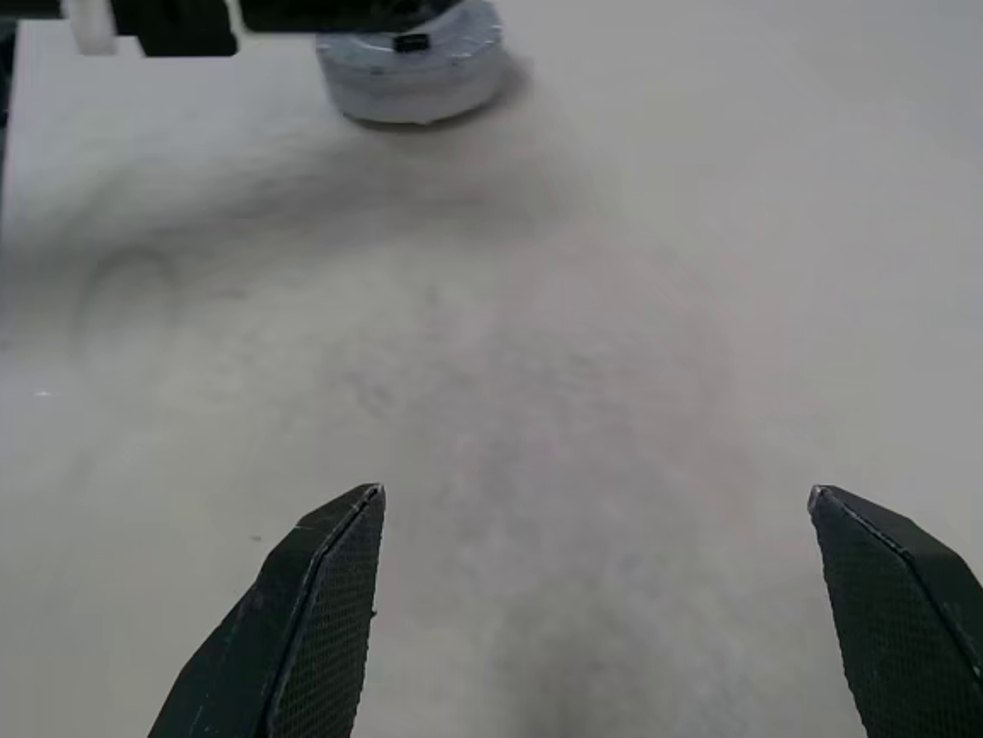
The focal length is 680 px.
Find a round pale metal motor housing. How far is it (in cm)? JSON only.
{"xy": [441, 69], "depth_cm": 28.8}
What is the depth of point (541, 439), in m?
0.195
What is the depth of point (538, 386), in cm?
20.8
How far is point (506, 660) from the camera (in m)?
0.154
